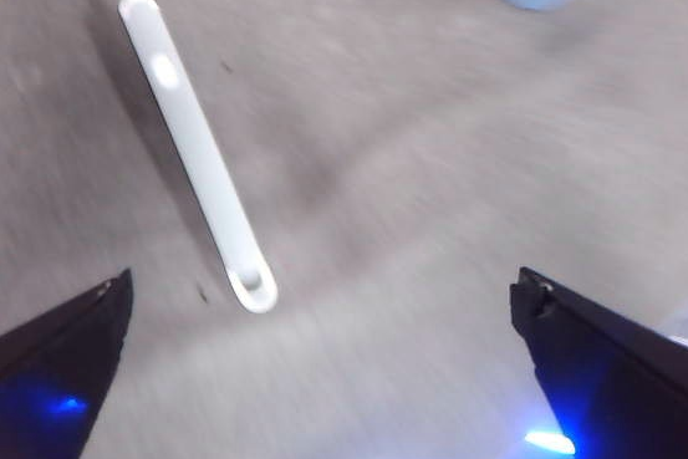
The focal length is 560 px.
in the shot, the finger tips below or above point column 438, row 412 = Above.
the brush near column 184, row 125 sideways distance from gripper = Left 7 cm.
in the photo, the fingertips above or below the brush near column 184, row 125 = Below.
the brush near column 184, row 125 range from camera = 29 cm.
